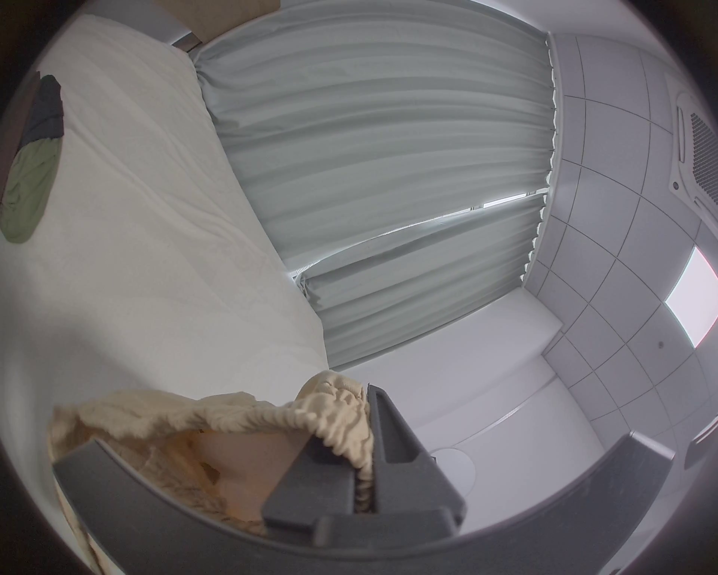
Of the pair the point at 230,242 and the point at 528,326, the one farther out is the point at 528,326.
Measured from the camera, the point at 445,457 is 5.4 feet away.
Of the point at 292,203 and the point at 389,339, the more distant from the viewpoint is the point at 389,339.
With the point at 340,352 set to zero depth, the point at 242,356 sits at -4.7 feet.
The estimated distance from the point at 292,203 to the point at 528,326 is 9.1 feet.
